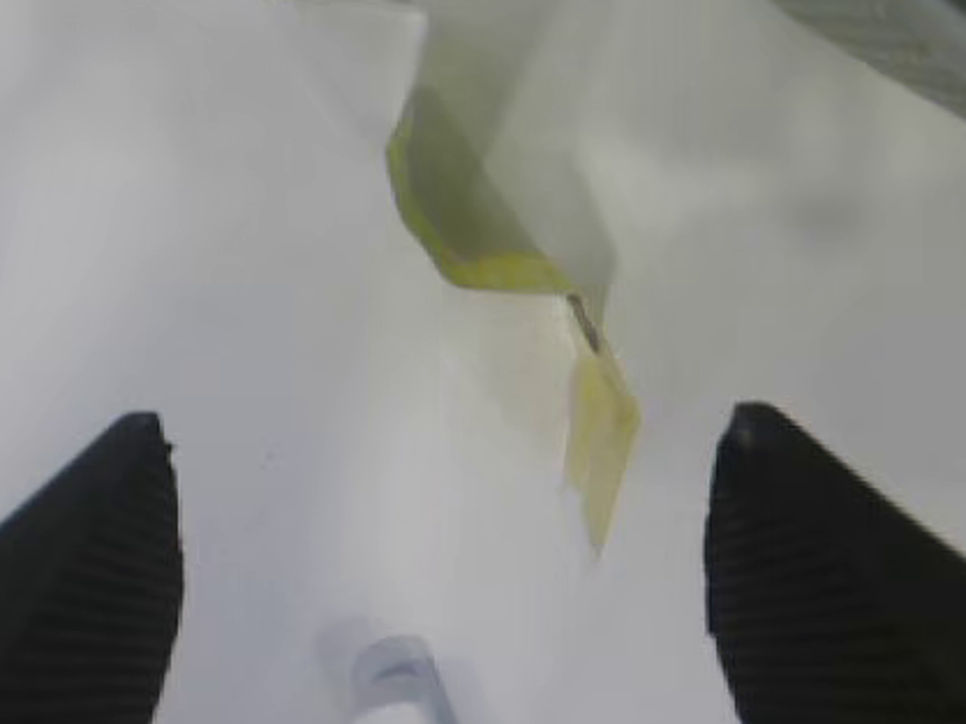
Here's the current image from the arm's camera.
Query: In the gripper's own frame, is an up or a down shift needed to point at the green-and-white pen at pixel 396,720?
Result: down
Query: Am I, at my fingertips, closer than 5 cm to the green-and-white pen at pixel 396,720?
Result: no
